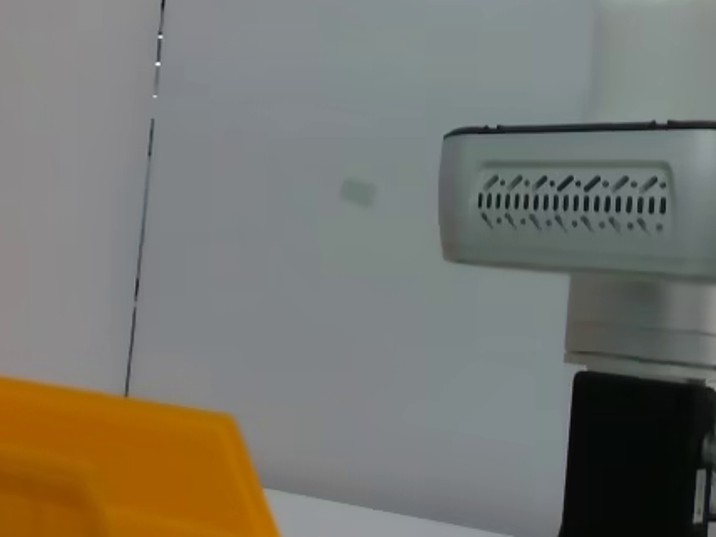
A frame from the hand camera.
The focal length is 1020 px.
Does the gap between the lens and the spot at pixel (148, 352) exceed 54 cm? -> yes
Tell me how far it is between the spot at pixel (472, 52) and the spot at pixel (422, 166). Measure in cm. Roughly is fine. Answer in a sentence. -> It's about 11 cm.
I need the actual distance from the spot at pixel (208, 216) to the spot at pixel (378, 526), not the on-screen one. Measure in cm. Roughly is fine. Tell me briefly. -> About 31 cm.
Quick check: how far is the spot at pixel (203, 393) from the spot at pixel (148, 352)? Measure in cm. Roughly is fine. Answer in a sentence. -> I get 6 cm.
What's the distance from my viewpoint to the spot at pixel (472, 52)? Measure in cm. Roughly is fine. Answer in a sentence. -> It's about 87 cm away.
